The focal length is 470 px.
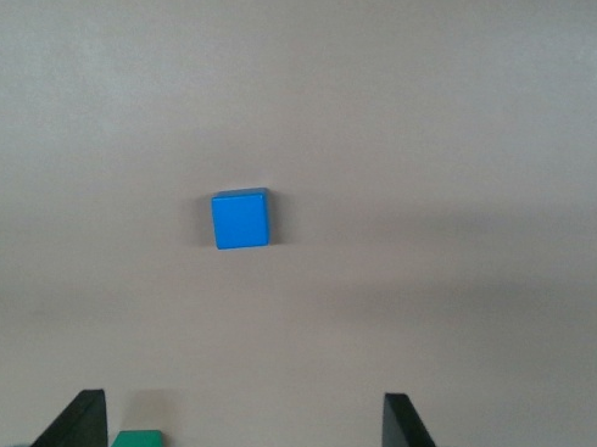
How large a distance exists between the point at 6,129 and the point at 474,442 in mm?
619

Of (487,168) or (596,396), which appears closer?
(487,168)

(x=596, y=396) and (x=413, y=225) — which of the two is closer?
(x=413, y=225)

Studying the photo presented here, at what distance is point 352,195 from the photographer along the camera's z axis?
0.487 metres

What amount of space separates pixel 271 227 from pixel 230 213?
64 millimetres

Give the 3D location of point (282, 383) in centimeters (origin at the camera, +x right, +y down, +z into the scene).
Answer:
(-1.9, 18.1, 53.0)

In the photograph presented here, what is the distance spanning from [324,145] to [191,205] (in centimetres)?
14.9

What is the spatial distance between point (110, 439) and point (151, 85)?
0.407m

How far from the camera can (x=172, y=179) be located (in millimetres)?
480

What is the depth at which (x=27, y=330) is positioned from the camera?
51.2cm

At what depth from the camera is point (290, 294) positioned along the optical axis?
50.8 centimetres

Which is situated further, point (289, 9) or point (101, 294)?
point (101, 294)

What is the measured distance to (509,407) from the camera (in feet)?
1.774

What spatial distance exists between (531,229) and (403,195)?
14.0cm

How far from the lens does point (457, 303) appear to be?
514mm

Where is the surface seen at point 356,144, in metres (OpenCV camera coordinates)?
(0.058, -0.079, 0.477)

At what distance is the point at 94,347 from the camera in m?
0.518

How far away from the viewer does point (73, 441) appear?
12.2 centimetres

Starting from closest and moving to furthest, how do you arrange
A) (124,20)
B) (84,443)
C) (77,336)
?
(84,443) < (124,20) < (77,336)

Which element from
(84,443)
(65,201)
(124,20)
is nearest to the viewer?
(84,443)

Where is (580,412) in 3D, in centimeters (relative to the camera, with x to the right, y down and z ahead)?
(32.3, 21.6, 54.3)

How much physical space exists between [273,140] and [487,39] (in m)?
0.226

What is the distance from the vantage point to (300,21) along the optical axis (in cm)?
45.1
